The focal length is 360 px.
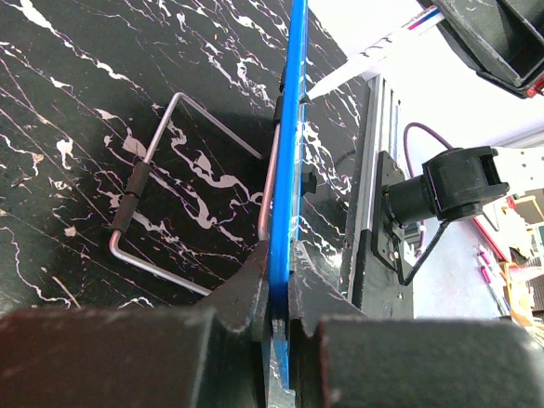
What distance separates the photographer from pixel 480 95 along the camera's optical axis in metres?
0.72

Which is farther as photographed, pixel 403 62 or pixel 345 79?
pixel 403 62

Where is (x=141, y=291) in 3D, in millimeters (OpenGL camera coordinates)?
(-86, -58, -242)

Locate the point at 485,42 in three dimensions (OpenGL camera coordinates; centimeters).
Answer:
(12.3, 9.3, -20.2)

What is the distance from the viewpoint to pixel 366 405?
0.108ft

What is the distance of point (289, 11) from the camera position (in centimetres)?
51.5

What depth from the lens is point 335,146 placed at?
1.614 ft

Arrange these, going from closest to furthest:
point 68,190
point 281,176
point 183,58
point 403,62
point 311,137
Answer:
1. point 281,176
2. point 68,190
3. point 183,58
4. point 311,137
5. point 403,62

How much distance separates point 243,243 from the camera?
1.045 ft

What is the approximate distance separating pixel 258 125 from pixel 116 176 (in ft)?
0.57

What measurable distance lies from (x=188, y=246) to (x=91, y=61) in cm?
15.4

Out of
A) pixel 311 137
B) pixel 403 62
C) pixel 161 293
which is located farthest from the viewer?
pixel 403 62

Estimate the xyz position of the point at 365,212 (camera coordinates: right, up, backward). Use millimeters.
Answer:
(130, -11, -497)

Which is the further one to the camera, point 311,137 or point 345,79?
point 311,137

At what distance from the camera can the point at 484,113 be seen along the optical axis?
2.507 feet

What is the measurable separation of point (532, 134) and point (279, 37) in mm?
648

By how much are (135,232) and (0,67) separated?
12.9 cm

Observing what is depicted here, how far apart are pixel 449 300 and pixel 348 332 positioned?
658 millimetres

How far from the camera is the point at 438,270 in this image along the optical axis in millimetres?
609

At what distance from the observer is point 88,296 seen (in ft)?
0.72

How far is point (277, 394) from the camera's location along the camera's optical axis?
11.56 inches

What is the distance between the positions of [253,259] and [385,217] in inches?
16.60

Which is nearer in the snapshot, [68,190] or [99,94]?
[68,190]
